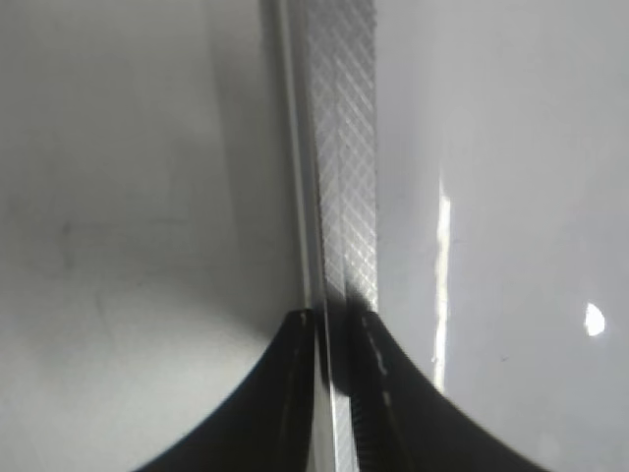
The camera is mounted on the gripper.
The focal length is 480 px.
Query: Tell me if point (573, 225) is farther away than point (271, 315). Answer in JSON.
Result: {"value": true}
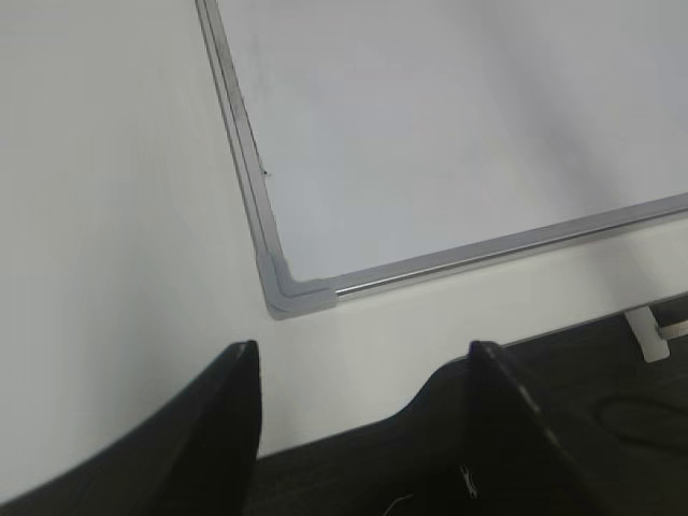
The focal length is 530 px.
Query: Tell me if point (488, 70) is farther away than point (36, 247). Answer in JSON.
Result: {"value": true}
